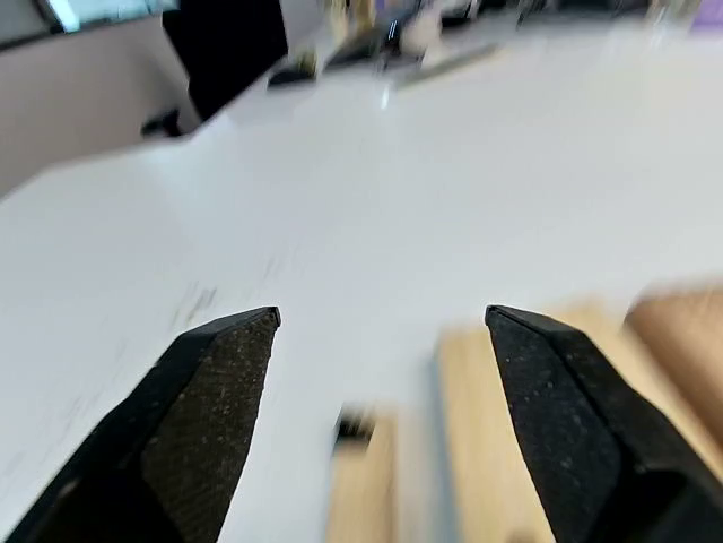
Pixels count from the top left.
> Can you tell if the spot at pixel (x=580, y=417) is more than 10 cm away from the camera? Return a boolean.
false
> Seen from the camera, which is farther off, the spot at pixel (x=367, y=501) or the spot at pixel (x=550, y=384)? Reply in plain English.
It's the spot at pixel (x=367, y=501).
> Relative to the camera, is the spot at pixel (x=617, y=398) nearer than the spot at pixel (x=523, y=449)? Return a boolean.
true
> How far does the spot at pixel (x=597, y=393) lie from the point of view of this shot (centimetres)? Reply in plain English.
Approximately 5.7 cm.
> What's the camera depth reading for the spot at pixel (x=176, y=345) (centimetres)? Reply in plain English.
It's about 6.9 cm away.
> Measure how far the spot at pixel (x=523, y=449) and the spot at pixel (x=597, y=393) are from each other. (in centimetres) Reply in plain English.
roughly 2.9 cm
